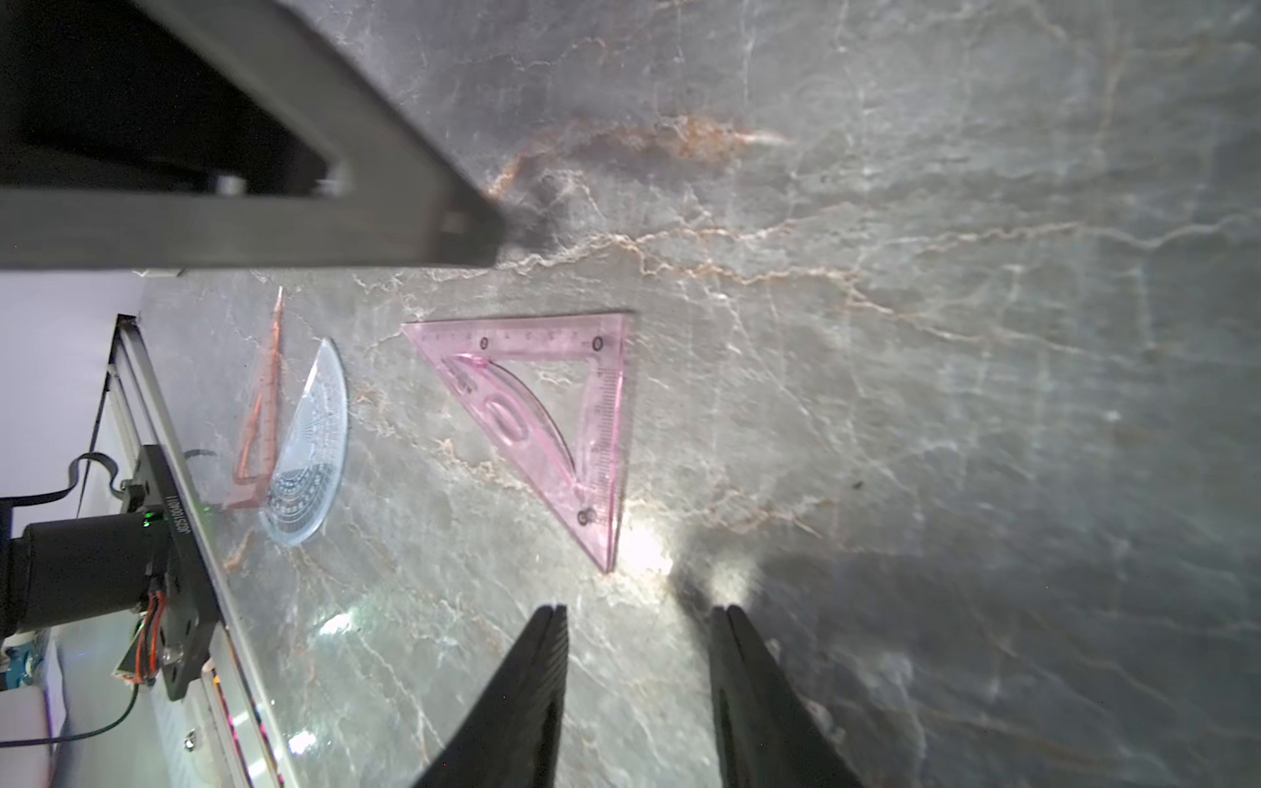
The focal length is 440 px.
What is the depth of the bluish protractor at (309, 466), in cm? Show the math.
True size ≈ 9.6 cm
Edges: (284, 545), (342, 364)
Apparent size = √((342 - 284)² + (545 - 364)²) = 190 px
Distance from the camera = focal length · true size / apparent size = 440 · 9.6 / 190 = 22.2 cm
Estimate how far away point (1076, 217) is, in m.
0.081
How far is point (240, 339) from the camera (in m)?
0.294
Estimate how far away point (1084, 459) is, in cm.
7.8
